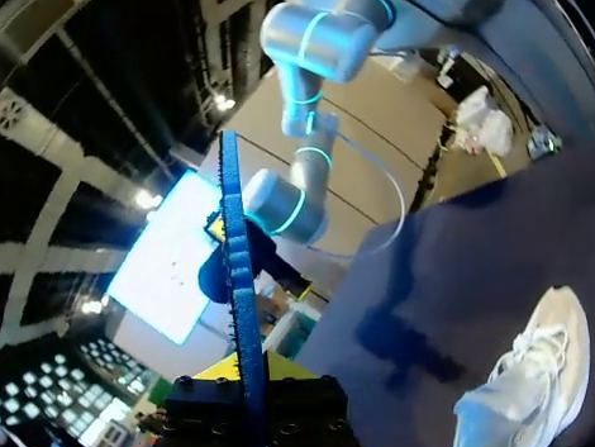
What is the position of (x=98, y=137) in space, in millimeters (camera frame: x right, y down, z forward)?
(-3629, -1742, 3810)

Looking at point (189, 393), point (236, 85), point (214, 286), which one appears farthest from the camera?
point (236, 85)

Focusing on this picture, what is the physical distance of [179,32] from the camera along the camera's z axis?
4.015 m

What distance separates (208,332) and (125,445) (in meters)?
1.733

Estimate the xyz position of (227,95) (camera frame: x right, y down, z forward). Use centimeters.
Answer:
(-178.1, -351.7, 651.5)

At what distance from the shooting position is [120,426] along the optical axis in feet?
5.966

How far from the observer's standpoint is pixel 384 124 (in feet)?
8.027

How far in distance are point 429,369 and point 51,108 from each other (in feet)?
16.343

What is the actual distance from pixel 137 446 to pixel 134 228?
18.444 feet

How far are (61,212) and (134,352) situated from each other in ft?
11.983

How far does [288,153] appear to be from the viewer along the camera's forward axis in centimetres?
224.2

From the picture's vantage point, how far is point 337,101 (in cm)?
237.2

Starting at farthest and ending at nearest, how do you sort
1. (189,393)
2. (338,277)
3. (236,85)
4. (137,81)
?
(236,85) → (137,81) → (338,277) → (189,393)

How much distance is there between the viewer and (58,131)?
9.405 ft

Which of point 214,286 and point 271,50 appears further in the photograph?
point 271,50

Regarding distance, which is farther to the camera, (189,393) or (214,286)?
(214,286)

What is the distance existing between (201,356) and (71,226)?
14.265ft

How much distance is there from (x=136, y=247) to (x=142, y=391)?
6.213 m

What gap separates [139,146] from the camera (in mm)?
5042

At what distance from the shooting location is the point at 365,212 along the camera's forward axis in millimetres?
2327

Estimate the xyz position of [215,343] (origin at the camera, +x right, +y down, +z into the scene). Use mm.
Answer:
(-747, 1127, 2245)

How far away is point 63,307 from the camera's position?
457.7cm

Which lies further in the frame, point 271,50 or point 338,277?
point 338,277
